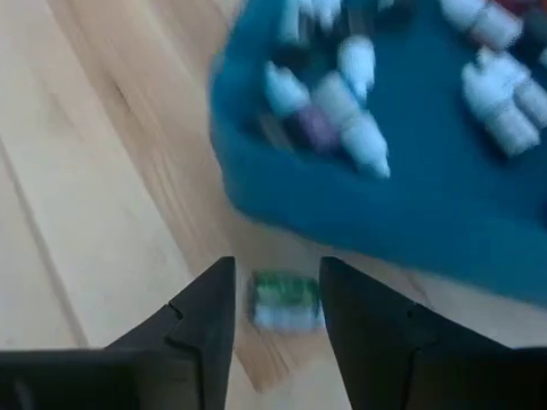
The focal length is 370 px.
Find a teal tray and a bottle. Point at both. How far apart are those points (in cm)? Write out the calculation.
Teal tray: pixel (452, 220), depth ≈ 10.0 cm
Bottle: pixel (488, 97), depth ≈ 17.4 cm
Offset in the image plane ≈ 8.2 cm
Depth offset = 17.4 − 10.0 = 7.4 cm
Distance = √(offset in the image plane² + depth offset²) = √(8.2² + 7.4²) = 11.0 cm
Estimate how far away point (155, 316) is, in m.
0.07
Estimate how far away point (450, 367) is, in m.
0.05
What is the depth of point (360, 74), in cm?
16.7
